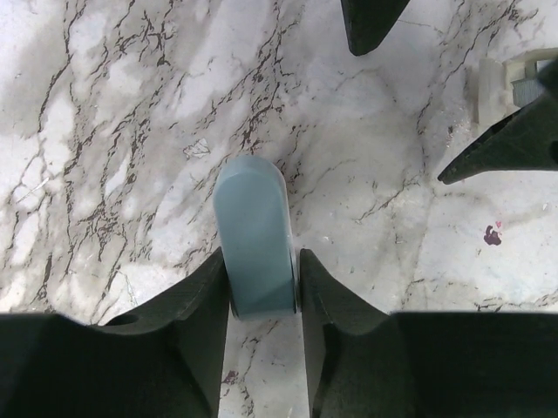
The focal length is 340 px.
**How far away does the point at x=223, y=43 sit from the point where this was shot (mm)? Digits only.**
154

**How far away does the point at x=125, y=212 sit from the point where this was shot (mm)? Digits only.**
152

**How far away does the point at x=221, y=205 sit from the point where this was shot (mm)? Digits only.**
105

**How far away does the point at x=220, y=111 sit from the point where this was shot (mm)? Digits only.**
154

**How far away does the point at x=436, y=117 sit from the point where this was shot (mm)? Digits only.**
157

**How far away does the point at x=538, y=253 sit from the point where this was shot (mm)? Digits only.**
159

